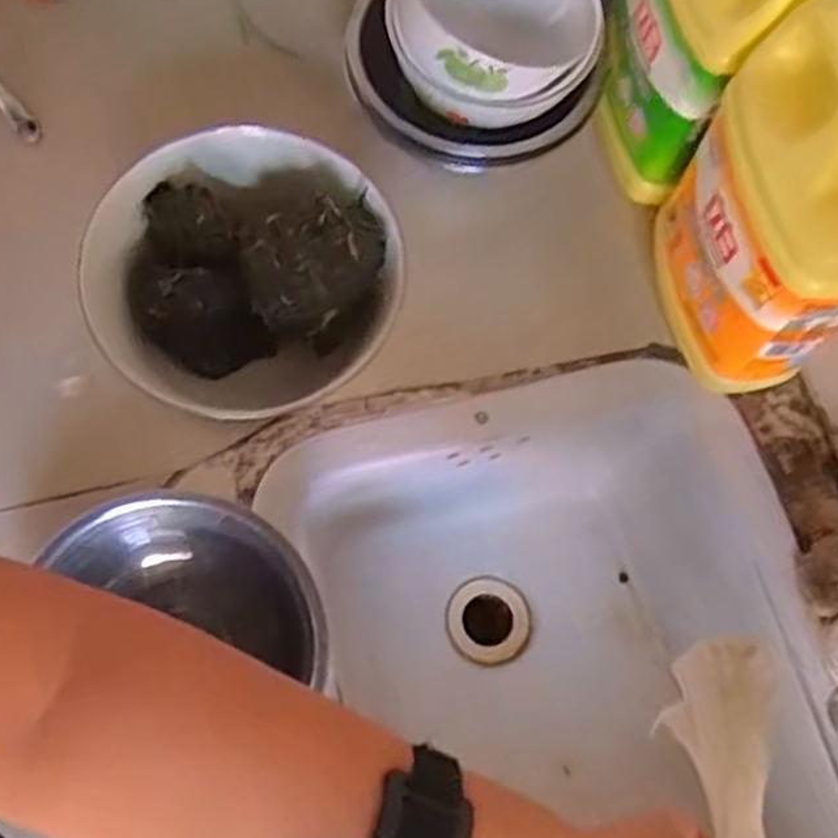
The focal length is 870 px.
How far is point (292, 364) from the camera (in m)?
0.52
